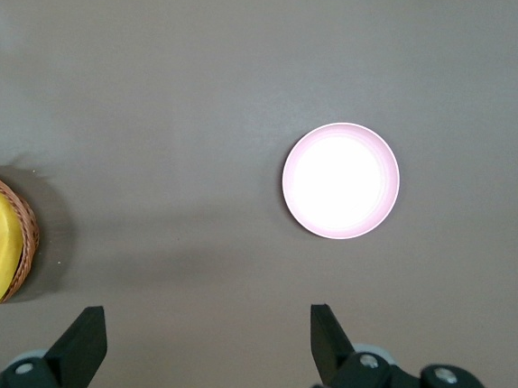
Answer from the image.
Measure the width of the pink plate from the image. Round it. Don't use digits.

eight inches

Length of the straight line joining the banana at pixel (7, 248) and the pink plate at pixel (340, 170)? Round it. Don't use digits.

twenty-two inches

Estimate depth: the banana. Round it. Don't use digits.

twenty-two inches

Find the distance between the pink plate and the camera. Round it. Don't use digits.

twenty-four inches

